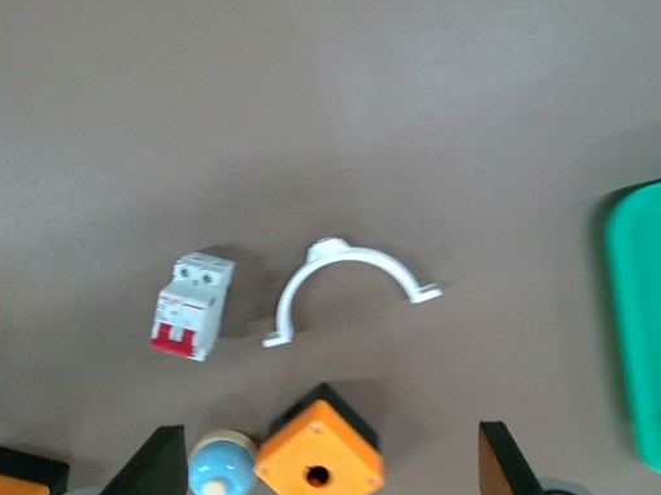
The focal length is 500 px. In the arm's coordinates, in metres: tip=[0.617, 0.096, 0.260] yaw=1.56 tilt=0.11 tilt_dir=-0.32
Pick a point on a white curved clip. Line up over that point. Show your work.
White curved clip: at (332, 250)
Where the gripper would land: (359, 258)
Offset right in the picture ≈ -0.021 m
Offset up in the picture ≈ 0.007 m
Picture right, in the arm's axes = (cos(yaw), sin(yaw)) = (cos(1.56), sin(1.56)) = (0.011, 1.000)
Picture up, in the arm's axes = (-sin(yaw), cos(yaw)) = (-1.000, 0.011)
Move = offset right × picture right + offset up × picture up = -0.021 × (0.011, 1.000) + 0.007 × (-1.000, 0.011) = (-0.007, -0.021) m
Goal = tip + move = (0.617, 0.096) + (-0.007, -0.021) = (0.610, 0.075) m
Length of the move = √((-0.007)² + (-0.021)²) = 0.022 m
Already lined up (within 0.02 m)? 0.022 ≥ 0.02, so no
